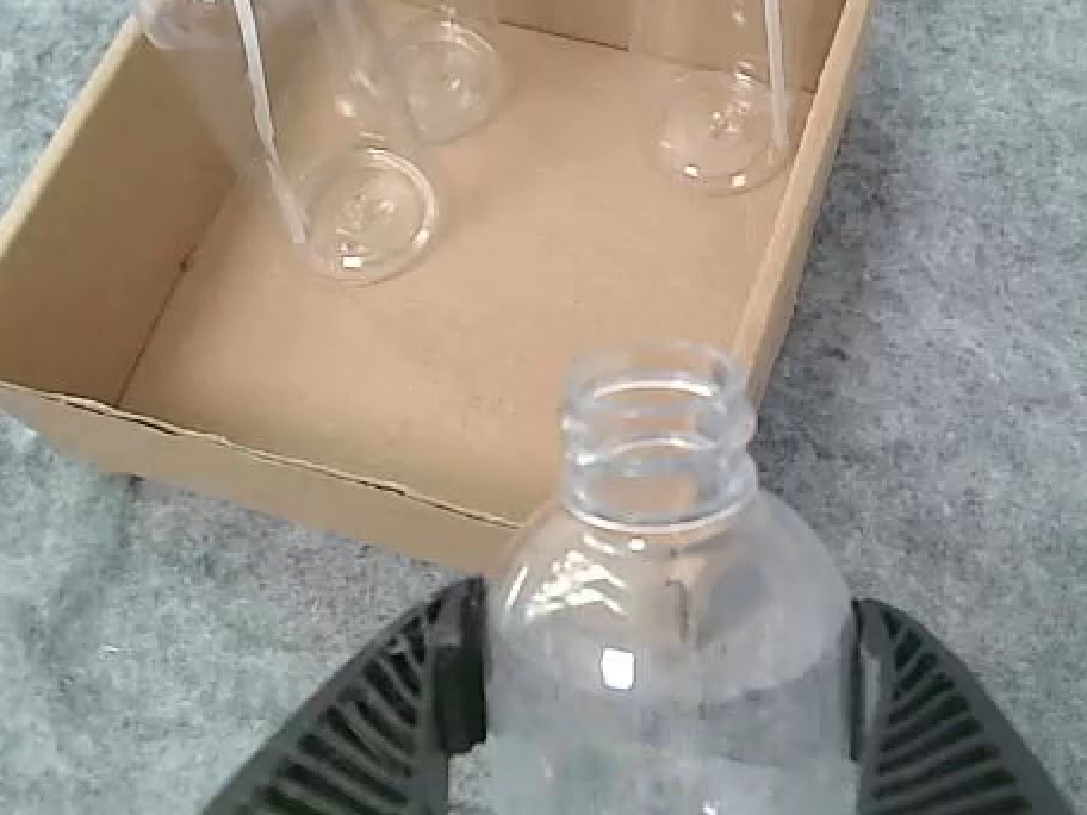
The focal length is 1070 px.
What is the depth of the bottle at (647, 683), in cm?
12.8
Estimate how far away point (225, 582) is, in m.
0.250
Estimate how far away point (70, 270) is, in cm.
24.5
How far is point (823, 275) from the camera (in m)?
0.281
